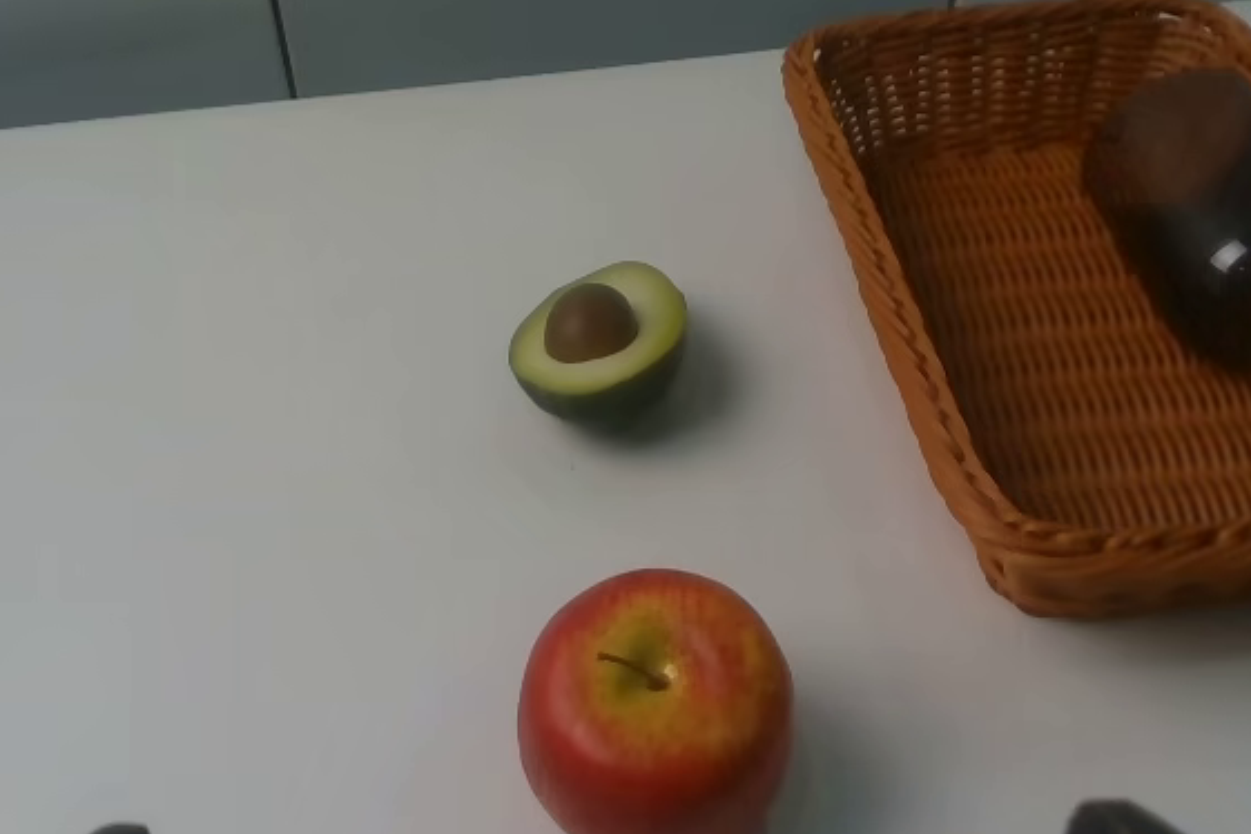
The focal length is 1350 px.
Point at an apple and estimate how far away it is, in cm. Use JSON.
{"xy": [658, 716], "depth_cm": 35.3}
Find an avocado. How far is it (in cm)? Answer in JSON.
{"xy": [600, 337], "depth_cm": 47.8}
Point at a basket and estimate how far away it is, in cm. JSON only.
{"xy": [1026, 324], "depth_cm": 52.0}
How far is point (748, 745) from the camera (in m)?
0.353
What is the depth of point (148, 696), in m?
0.432
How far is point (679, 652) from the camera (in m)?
0.363
